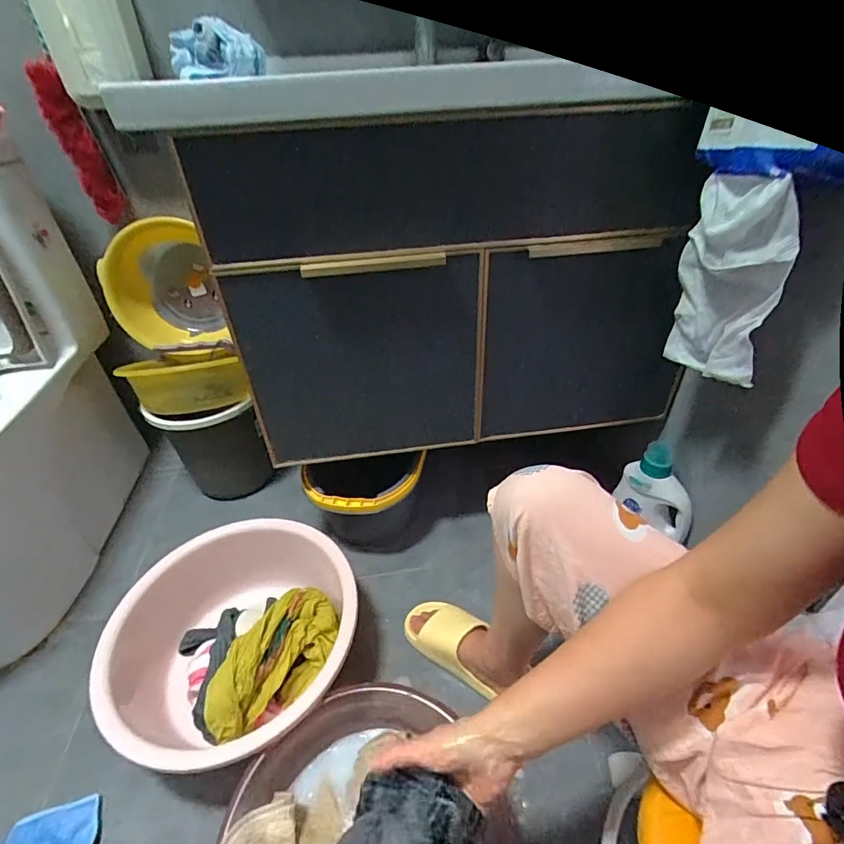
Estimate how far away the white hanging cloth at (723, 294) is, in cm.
58.8
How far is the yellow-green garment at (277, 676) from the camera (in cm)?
76.0
